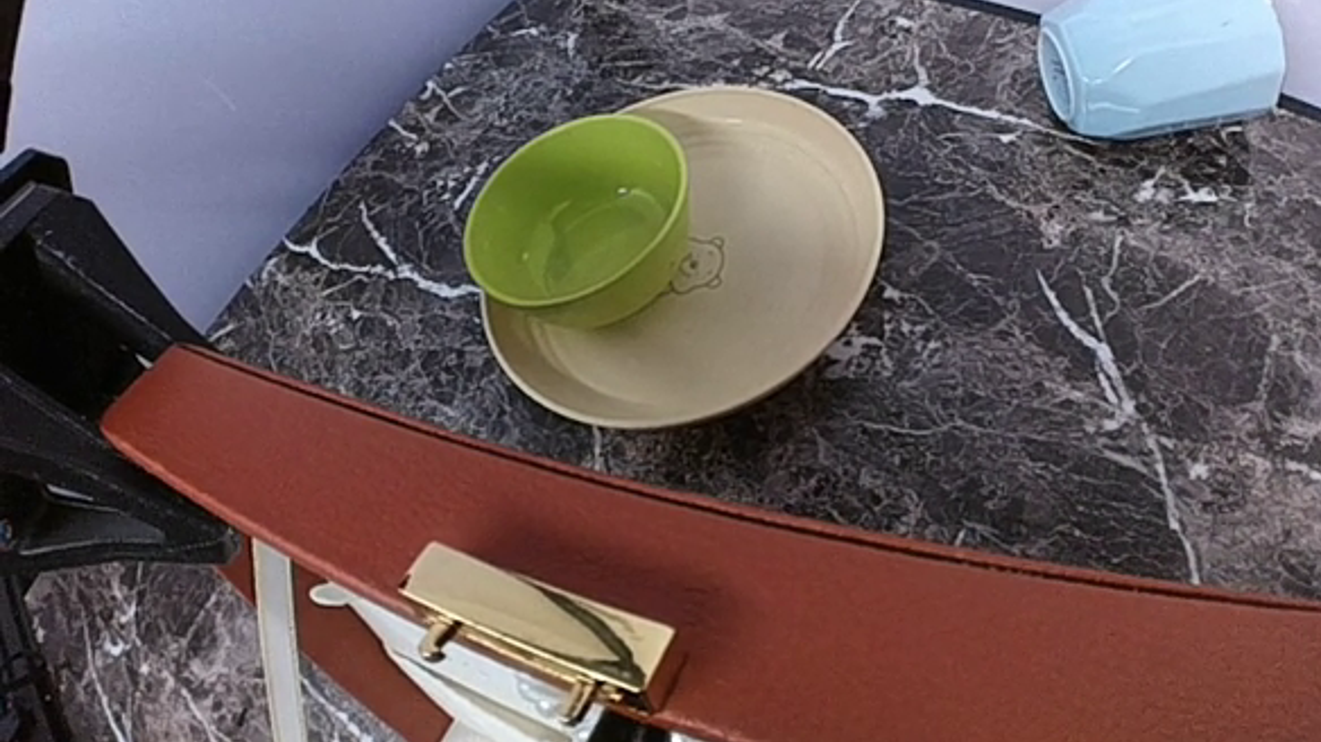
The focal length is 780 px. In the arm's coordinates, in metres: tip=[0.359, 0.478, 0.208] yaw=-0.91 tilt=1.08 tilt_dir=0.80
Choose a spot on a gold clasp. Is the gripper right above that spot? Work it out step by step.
Gold clasp: pixel (591, 648)
Going straight down, the gripper lands at: (706, 694)
Gap right in the image ≈ -0.003 m
Gap up in the image ≈ 0.001 m
Image right, in the arm's axes = (cos(yaw), sin(yaw)) = (cos(-0.91), sin(-0.91)) = (0.614, -0.790)
Image up, in the arm's axes = (-sin(yaw), cos(yaw)) = (0.790, 0.614)
Move = gap right * image right + gap up * image up = -0.003 * (0.614, -0.790) + 0.001 * (0.790, 0.614) = (-0.001, 0.003) m
Goal = tip + move = (0.359, 0.478) + (-0.001, 0.003) = (0.358, 0.481) m
Length of the move = sqrt((-0.001)^2 + 0.003^2) = 0.003 m
Lined up (within 0.02 m)? 0.003 < 0.02, so yes
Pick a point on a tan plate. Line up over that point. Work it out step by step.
Tan plate: pixel (786, 231)
Going straight down, the gripper lands at: (706, 694)
Gap right in the image ≈ -0.007 m (measured parallel to the ground, though from here the point appears right of the landing spot)
Gap up in the image ≈ 0.229 m
Image right, in the arm's axes = (cos(yaw), sin(yaw)) = (cos(-0.91), sin(-0.91)) = (0.614, -0.790)
Image up, in the arm's axes = (-sin(yaw), cos(yaw)) = (0.790, 0.614)
Move = gap right * image right + gap up * image up = -0.007 * (0.614, -0.790) + 0.229 * (0.790, 0.614) = (0.177, 0.146) m
Goal = tip + move = (0.359, 0.478) + (0.177, 0.146) = (0.536, 0.624) m
Length of the move = sqrt(0.177^2 + 0.146^2) = 0.229 m
Lined up before moving (within 0.02 m)? 0.229 >= 0.02, so no
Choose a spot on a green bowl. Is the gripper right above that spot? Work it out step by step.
Green bowl: pixel (575, 240)
Going straight down, the gripper lands at: (706, 694)
Gap right in the image ≈ -0.112 m
Gap up in the image ≈ 0.238 m
Image right, in the arm's axes = (cos(yaw), sin(yaw)) = (cos(-0.91), sin(-0.91)) = (0.614, -0.790)
Image up, in the arm's axes = (-sin(yaw), cos(yaw)) = (0.790, 0.614)
Move = gap right * image right + gap up * image up = -0.112 * (0.614, -0.790) + 0.238 * (0.790, 0.614) = (0.119, 0.235) m
Goal = tip + move = (0.359, 0.478) + (0.119, 0.235) = (0.478, 0.713) m
Length of the move = sqrt(0.119^2 + 0.235^2) = 0.263 m
Lined up (within 0.02 m)? 0.263 >= 0.02, so no
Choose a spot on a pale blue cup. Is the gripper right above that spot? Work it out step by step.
Pale blue cup: pixel (1163, 50)
Going straight down, the gripper lands at: (706, 694)
Gap right in the image ≈ 0.183 m
Gap up in the image ≈ 0.249 m
Image right, in the arm's axes = (cos(yaw), sin(yaw)) = (cos(-0.91), sin(-0.91)) = (0.614, -0.790)
Image up, in the arm's axes = (-sin(yaw), cos(yaw)) = (0.790, 0.614)
Move = gap right * image right + gap up * image up = 0.183 * (0.614, -0.790) + 0.249 * (0.790, 0.614) = (0.309, 0.008) m
Goal = tip + move = (0.359, 0.478) + (0.309, 0.008) = (0.668, 0.486) m
Length of the move = sqrt(0.309^2 + 0.008^2) = 0.309 m
Lined up (within 0.02 m)? 0.309 >= 0.02, so no
